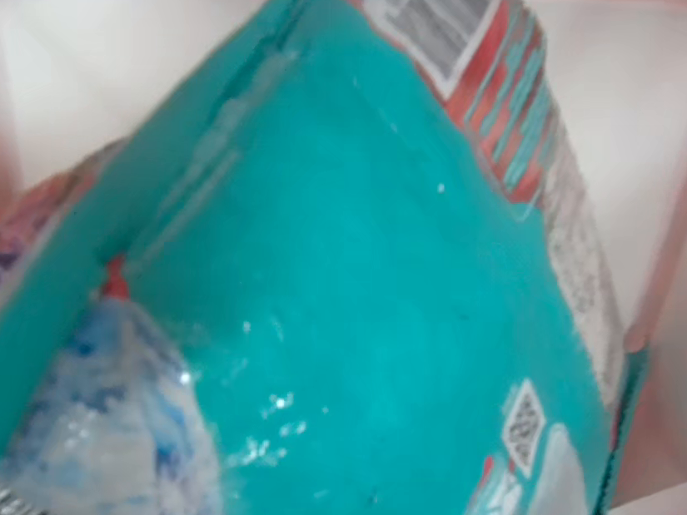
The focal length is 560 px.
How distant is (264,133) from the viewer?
0.075m

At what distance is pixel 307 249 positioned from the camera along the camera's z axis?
0.074m

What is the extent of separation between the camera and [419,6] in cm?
9.4

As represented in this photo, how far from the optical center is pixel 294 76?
0.261 ft

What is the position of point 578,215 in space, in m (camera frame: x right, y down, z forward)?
(0.050, -0.007, 0.123)

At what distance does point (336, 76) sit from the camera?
81 mm

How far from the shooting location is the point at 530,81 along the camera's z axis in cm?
10.9

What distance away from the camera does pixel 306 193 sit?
0.075 m

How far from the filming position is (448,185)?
0.289ft

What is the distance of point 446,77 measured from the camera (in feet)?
0.305
